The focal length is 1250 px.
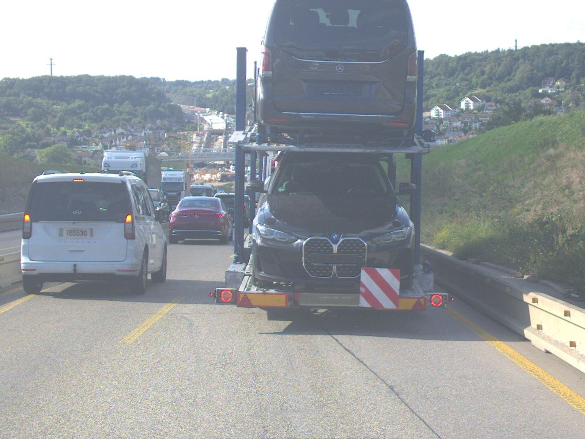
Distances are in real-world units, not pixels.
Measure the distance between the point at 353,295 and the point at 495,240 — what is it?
1622 cm

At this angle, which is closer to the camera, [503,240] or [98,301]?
[98,301]

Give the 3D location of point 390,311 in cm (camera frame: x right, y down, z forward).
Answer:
(103, 96, 1317)

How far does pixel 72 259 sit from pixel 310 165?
4.28 m

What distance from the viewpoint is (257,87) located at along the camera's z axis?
17039 mm

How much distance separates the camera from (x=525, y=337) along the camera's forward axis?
13.5m

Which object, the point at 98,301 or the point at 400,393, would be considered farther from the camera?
the point at 98,301

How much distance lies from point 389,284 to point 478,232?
2036 centimetres

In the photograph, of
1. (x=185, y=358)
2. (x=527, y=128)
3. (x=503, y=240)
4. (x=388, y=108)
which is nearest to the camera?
(x=185, y=358)

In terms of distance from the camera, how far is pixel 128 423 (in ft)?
27.2

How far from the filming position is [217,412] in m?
8.74

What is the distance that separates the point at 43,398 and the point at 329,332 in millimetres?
5135

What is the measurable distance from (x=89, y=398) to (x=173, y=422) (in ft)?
3.75

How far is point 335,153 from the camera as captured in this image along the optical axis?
14.2 metres

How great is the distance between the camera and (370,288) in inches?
590

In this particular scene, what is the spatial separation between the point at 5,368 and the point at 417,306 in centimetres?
467

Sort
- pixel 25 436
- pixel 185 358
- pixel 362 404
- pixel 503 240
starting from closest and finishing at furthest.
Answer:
pixel 25 436
pixel 362 404
pixel 185 358
pixel 503 240

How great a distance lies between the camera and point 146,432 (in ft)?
26.4

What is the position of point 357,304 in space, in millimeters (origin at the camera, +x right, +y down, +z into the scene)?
(707, 918, 13536)

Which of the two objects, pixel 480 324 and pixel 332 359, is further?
pixel 480 324

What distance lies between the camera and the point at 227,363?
11.4 meters

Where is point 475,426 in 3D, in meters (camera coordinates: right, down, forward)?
(1.22, 1.37, 8.33)

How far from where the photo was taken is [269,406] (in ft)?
29.7
